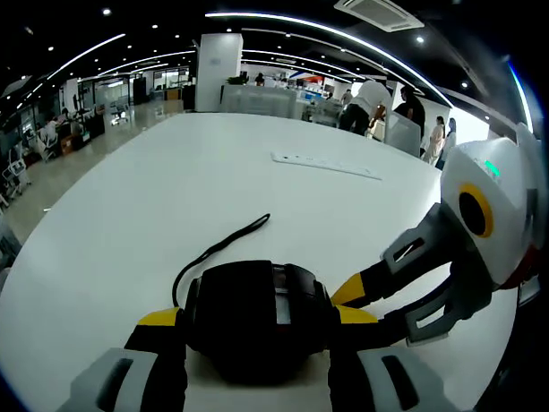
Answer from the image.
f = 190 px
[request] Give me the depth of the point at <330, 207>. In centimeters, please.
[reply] Approximately 29.1 cm
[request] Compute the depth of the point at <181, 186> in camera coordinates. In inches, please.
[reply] Approximately 10.7 in
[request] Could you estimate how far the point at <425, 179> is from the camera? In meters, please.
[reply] Approximately 0.608 m
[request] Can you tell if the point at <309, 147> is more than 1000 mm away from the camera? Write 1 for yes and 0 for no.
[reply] 0
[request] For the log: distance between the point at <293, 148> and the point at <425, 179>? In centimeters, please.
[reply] Approximately 59.8 cm
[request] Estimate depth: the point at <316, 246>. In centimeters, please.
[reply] Approximately 21.7 cm
